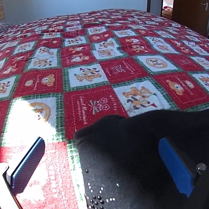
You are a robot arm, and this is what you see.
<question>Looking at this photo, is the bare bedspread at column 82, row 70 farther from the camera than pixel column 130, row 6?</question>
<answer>No</answer>
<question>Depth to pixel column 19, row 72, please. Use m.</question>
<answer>0.255m</answer>
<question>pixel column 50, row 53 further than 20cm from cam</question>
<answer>Yes</answer>
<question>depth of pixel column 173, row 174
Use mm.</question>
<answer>76mm</answer>
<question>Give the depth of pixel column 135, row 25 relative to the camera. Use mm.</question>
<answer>533mm</answer>
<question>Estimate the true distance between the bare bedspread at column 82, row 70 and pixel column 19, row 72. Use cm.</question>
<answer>14.2cm</answer>
